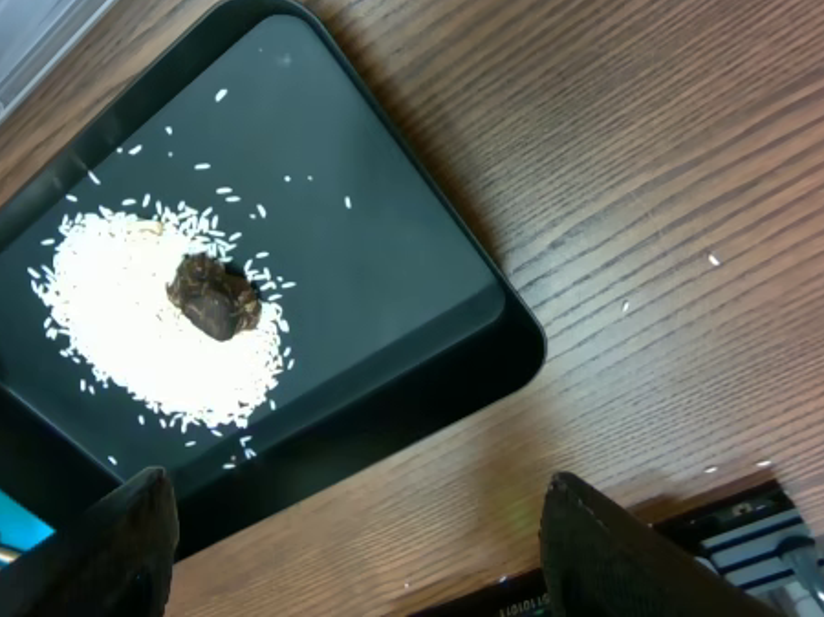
Query: If the jaws kept going straight ahead, would they pass within 4 centimetres of the black tray at pixel (416, 354)?
Result: no
Query: What's the approach distance from the fingertips to the black tray at pixel (416, 354)? Tell me briefly.
Result: 18.1 centimetres forward.
